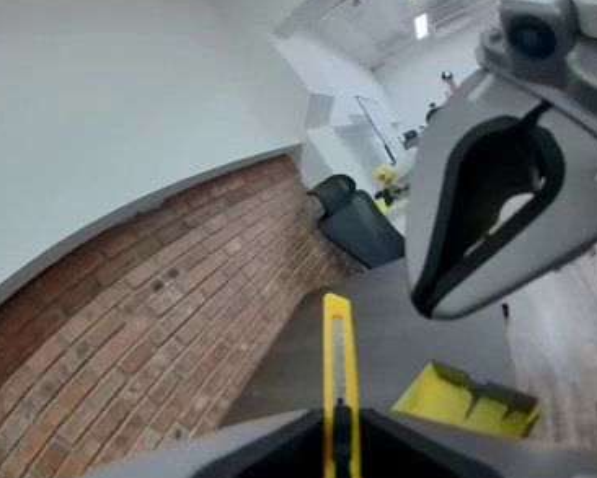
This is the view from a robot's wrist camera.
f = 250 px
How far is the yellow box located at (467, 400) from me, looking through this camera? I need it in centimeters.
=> About 28.3 centimeters.
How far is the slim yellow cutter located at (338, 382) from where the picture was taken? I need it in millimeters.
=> About 114 millimeters.
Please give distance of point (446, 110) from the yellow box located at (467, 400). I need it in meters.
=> About 0.416 meters.
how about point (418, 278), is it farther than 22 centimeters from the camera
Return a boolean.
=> False
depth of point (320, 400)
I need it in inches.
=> About 19.6 inches.
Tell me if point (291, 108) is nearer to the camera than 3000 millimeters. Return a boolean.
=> True
